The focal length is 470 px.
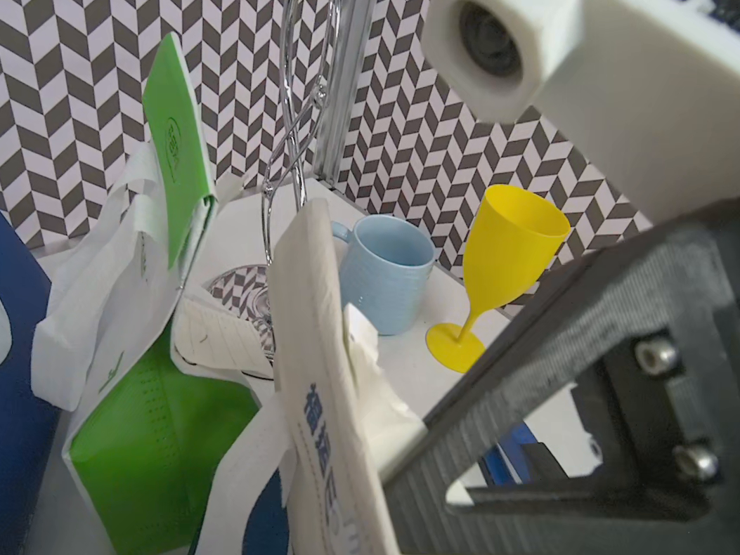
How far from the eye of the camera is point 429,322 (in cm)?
58.2

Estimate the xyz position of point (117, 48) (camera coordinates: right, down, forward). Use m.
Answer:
(-0.241, -0.200, 0.469)

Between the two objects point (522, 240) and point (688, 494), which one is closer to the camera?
point (688, 494)

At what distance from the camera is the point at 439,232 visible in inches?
28.42

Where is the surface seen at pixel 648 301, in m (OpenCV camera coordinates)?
(0.055, 0.005, 0.098)

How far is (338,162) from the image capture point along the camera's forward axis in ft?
2.605

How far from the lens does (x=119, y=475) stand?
0.227 m

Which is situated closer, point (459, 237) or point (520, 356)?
point (520, 356)

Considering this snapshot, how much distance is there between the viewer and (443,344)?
55.0cm

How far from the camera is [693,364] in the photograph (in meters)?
0.098

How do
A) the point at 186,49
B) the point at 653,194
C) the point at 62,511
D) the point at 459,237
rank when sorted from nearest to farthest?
1. the point at 653,194
2. the point at 62,511
3. the point at 186,49
4. the point at 459,237

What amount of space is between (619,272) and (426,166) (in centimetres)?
62.1

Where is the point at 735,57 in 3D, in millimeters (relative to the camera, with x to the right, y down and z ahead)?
(66, -37, 99)

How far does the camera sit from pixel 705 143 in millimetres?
110

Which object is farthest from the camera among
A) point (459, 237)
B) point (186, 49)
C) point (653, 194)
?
point (459, 237)

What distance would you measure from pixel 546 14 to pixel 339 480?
0.329ft

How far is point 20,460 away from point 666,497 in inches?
12.89

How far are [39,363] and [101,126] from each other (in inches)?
12.90

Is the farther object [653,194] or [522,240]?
[522,240]

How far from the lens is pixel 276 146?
2.269ft

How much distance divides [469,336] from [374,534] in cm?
50.1

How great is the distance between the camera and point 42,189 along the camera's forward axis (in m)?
0.466

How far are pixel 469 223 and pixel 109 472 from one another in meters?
0.564
